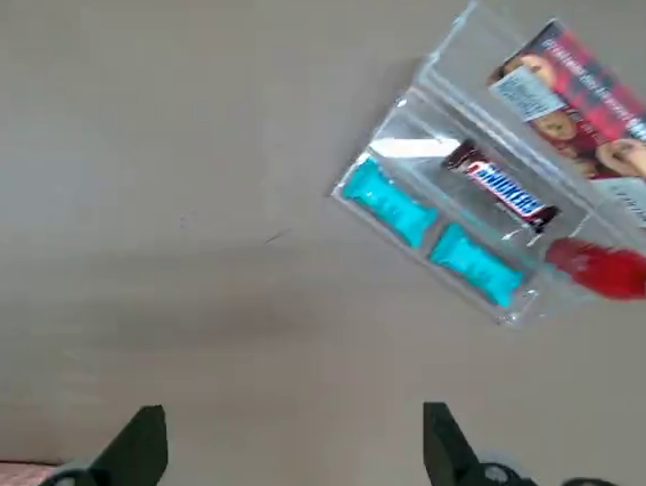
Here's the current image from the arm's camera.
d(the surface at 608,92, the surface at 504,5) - 285 millimeters
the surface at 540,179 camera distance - 472 millimeters
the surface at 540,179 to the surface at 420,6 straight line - 282 millimeters
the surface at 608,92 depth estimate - 359 millimeters
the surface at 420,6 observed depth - 575 millimeters
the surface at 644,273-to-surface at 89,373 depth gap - 254 millimeters
